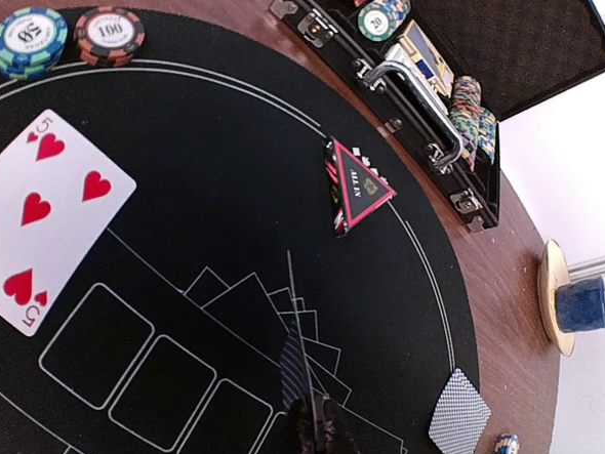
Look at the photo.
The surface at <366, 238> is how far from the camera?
23.2 centimetres
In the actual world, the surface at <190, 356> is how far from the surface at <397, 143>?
24.2 centimetres
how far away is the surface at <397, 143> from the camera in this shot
29.6 centimetres
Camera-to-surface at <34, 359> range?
10.2 centimetres
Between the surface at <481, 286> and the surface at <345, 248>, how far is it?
19.5 centimetres
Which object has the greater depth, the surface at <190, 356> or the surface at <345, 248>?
the surface at <345, 248>
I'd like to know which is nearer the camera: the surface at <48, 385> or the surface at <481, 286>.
the surface at <48, 385>
